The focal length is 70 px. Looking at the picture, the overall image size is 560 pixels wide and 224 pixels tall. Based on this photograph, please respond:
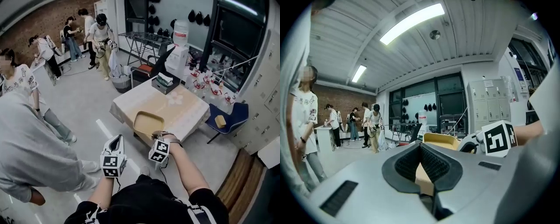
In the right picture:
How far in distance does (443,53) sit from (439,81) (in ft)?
3.872

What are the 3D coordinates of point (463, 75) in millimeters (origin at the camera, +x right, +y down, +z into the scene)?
(1579, -1345, 2002)

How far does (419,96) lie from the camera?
3.160 metres

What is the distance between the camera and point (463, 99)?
7.654 ft

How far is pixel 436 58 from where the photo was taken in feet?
6.889

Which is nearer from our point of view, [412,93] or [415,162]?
[415,162]

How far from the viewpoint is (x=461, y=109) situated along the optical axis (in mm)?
2400

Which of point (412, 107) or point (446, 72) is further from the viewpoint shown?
point (412, 107)

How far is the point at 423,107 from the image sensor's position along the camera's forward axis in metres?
3.037

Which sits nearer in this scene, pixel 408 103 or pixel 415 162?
pixel 415 162

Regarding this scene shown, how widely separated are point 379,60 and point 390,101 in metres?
2.659

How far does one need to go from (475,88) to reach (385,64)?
3240mm

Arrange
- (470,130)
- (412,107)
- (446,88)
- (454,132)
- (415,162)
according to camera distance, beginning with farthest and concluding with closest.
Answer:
1. (412,107)
2. (446,88)
3. (454,132)
4. (470,130)
5. (415,162)

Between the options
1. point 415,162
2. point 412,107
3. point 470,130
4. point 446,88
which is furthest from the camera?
point 412,107

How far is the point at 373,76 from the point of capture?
111.76 inches

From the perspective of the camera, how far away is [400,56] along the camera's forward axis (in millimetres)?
1918

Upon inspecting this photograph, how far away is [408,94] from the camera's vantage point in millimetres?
3522

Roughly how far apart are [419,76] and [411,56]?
961 mm

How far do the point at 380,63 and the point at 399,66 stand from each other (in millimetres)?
833

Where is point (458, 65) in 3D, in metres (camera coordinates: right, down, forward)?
(1.448, -1.776, 2.035)

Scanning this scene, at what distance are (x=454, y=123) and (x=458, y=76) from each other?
200.8 cm

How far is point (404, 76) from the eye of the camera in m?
3.110

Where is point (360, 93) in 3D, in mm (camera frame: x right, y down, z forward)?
(-4197, -1260, 3570)
